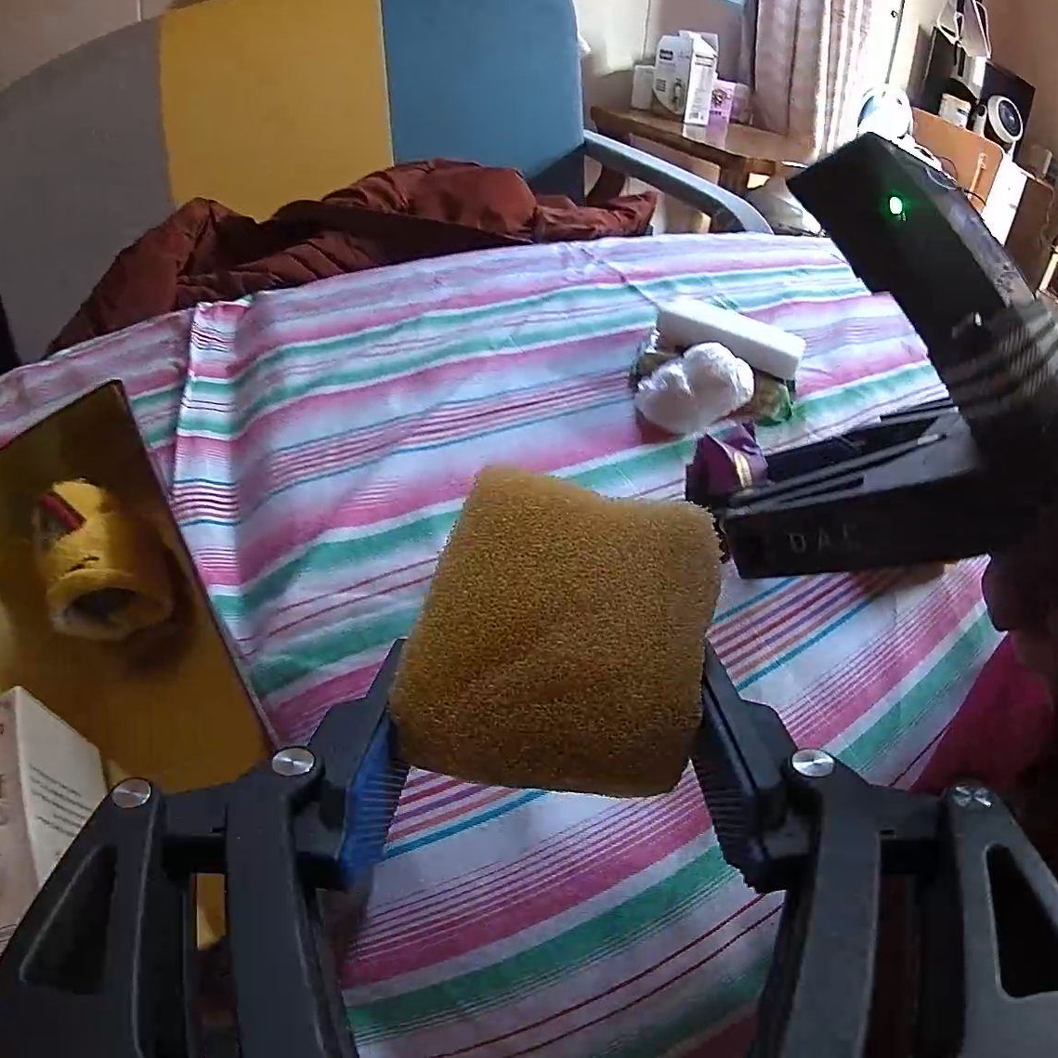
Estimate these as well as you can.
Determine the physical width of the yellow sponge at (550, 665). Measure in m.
0.050 m
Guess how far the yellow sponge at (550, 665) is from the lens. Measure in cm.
9.3 cm
